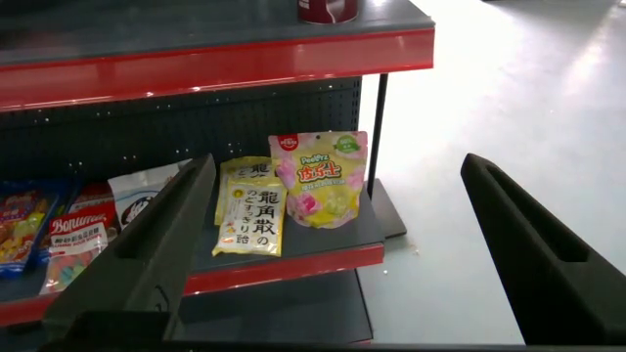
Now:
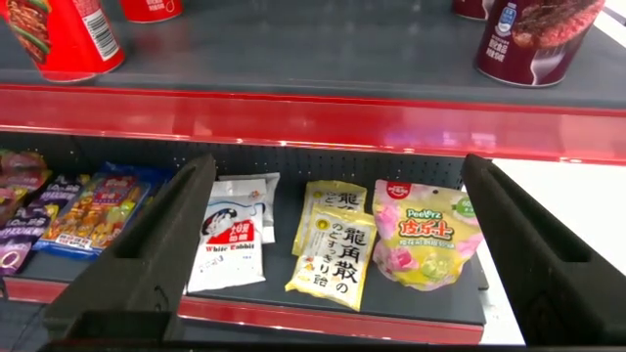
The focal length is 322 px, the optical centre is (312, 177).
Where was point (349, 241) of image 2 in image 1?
[264, 202]
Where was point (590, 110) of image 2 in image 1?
[369, 35]
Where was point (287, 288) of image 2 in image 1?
[213, 253]
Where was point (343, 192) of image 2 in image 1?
[255, 164]
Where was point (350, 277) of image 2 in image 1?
[269, 230]
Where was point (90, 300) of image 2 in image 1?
on the gripper
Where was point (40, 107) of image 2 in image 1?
out of view
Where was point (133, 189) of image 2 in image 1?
[39, 201]
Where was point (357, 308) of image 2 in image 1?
[279, 254]
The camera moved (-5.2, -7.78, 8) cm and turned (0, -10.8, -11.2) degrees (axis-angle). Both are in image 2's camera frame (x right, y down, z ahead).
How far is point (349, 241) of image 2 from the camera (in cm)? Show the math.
Match in image 1: (264, 202)
Lens distortion: small
With the camera's turn undone = (264, 202) rotated by (0, 10.8, 11.2) degrees = (321, 198)
Disparity in y = 198 − 241 = -43 px
Pixels from centre = 198 − 177 = 21 px
Depth = (focal length × move down − pixels from centre × move ahead) / disparity = (322 × (-7.78) − 21 × 8) / (-43) = (-2505.16 − 168) / (-43) = -2673.16 / (-43) = 62.2 cm
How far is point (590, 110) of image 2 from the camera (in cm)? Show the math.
Match in image 1: (369, 35)
Lens distortion: small
With the camera's turn undone = (369, 35) rotated by (0, 10.8, 11.2) degrees = (463, 47)
Disparity in x = 463 − 590 = -127 px
Pixels from centre = 463 − 312 = 151 px
Depth = (focal length × move right − pixels from centre × move ahead) / disparity = (322 × (-5.2) − 151 × 8) / (-127) = (-1674.4 − 1208) / (-127) = -2882.4 / (-127) = 22.7 cm
